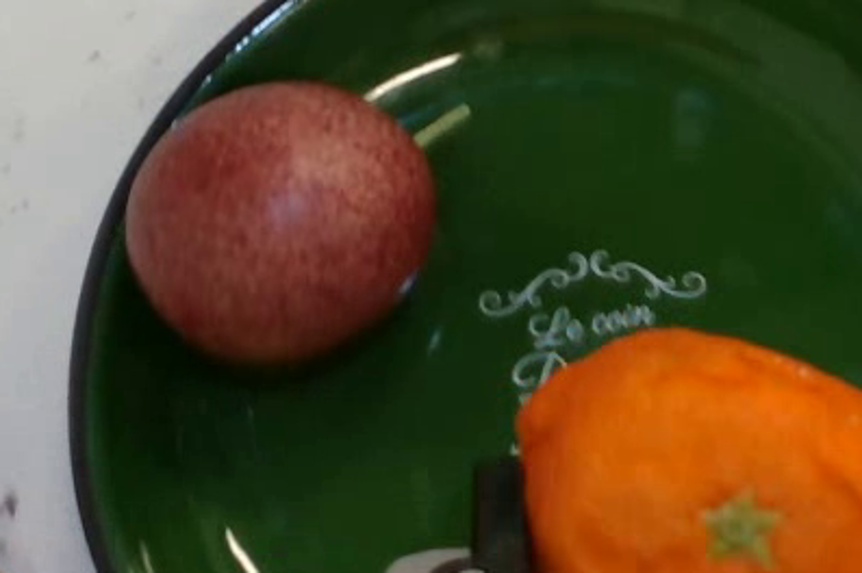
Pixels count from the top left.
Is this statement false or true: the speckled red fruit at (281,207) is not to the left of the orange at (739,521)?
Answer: false
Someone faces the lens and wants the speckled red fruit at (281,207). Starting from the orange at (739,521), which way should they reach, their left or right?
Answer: right
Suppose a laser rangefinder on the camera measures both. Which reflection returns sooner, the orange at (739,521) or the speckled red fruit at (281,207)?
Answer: the orange
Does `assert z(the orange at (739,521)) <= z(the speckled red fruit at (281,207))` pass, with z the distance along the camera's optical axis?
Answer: yes
